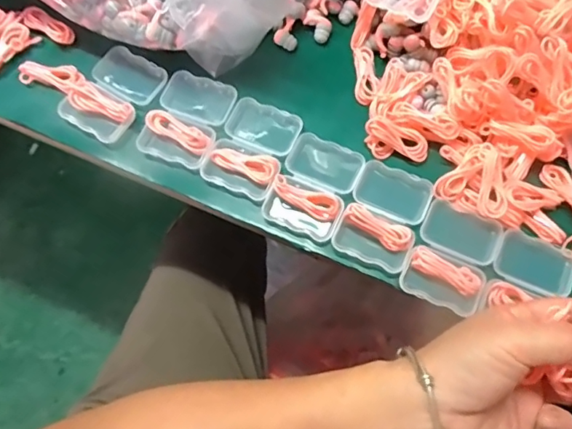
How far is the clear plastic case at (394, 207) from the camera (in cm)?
37.0
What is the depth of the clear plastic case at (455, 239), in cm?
35.9
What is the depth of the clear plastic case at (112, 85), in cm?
40.0
